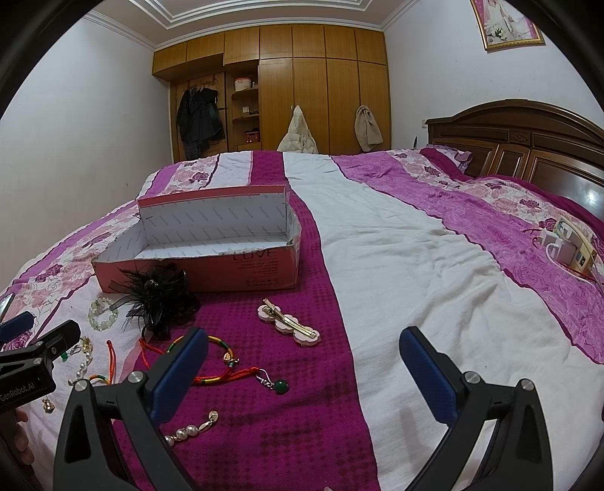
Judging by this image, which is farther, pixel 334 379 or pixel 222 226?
pixel 222 226

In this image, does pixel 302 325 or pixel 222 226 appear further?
pixel 222 226

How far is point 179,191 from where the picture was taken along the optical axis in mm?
926

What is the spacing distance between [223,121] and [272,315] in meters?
3.283

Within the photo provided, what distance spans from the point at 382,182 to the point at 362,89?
2175 mm

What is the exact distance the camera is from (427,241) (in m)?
0.332

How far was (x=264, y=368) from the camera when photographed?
6.14 inches

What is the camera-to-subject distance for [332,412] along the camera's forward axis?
124 millimetres

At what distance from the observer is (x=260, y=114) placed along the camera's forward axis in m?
2.222

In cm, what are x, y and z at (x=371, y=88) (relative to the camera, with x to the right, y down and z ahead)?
(84.0, -210.4, 214.1)

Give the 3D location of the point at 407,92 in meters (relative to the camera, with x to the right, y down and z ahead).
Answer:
(1.147, -1.849, 1.821)

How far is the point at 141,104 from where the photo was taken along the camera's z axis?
1.742 metres

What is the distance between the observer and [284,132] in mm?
2345

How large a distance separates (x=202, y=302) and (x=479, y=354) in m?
0.269

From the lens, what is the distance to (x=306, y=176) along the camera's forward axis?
1.053 meters

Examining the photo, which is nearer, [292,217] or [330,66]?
[292,217]

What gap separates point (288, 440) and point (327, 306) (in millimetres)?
130

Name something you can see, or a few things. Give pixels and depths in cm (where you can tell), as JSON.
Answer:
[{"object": "multicoloured bangle", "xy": [100, 378]}, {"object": "pink box", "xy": [261, 270], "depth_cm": 23.6}]
